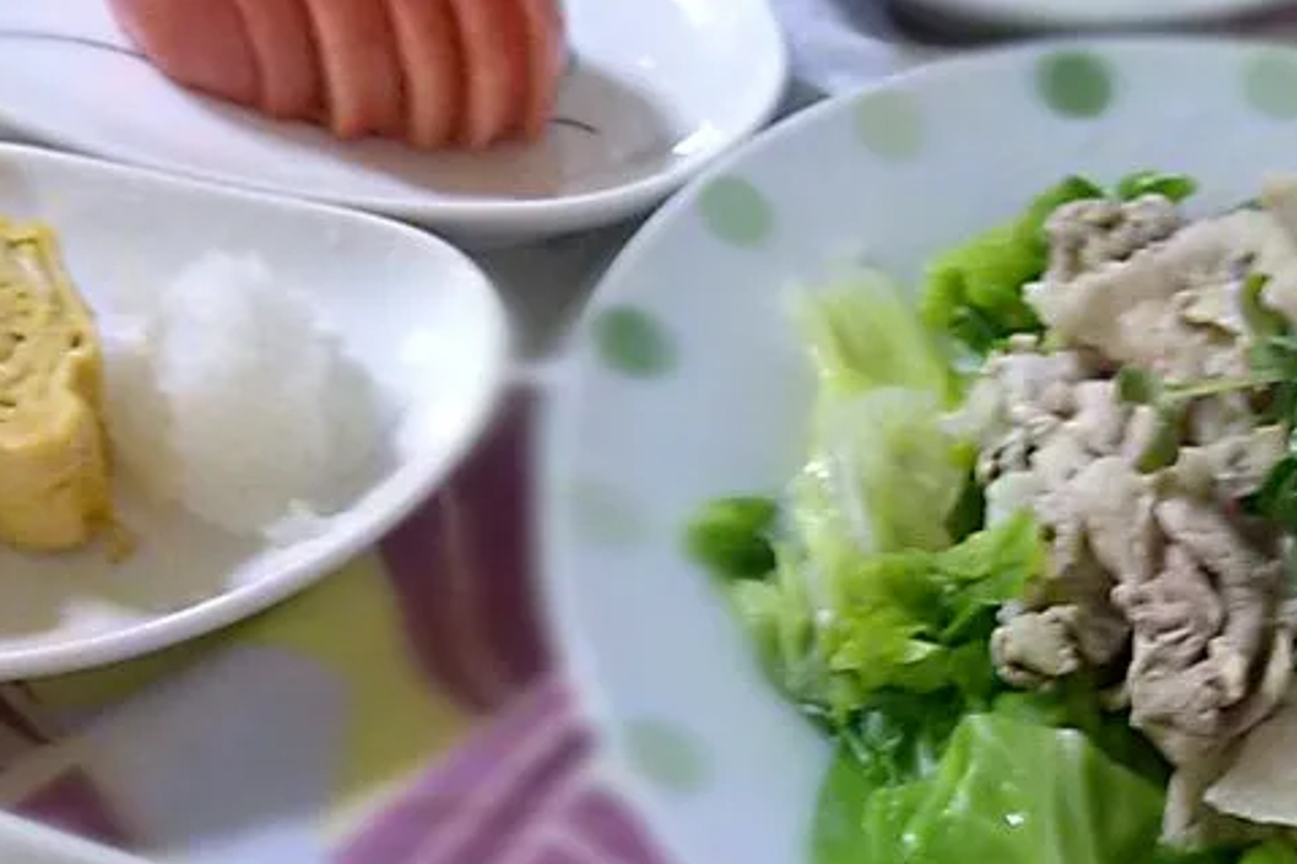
### How far away from the viewer does the lettuce leaf near [997, 838] sit (inches)? A rough figure will do.
16

